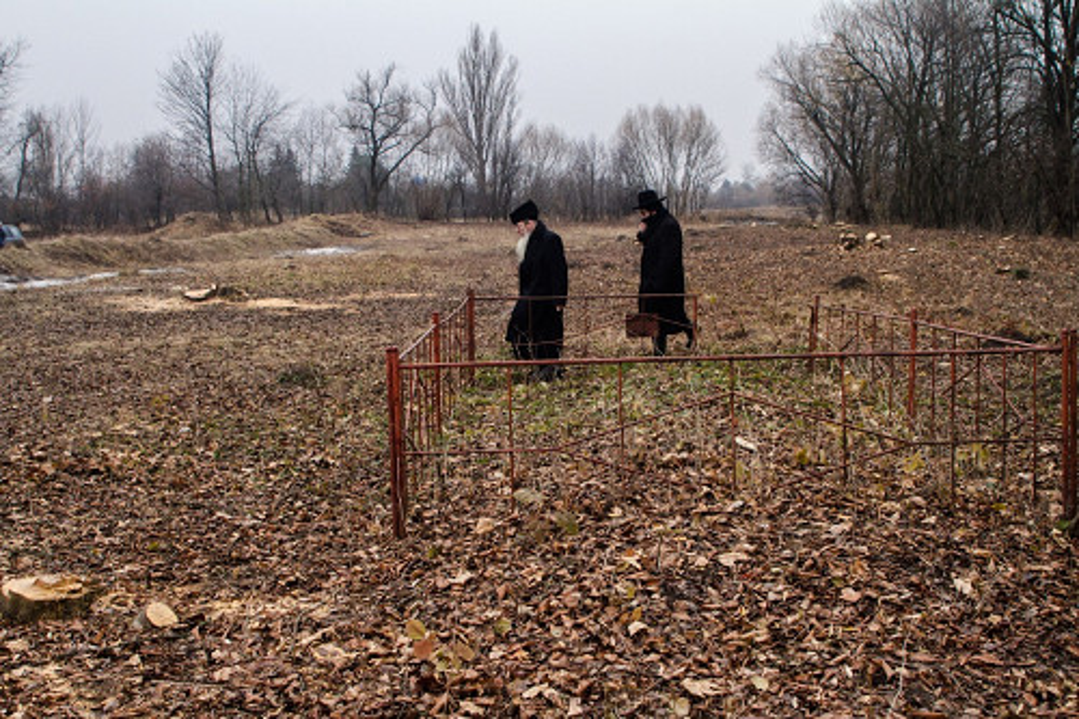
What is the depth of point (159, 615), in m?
3.510
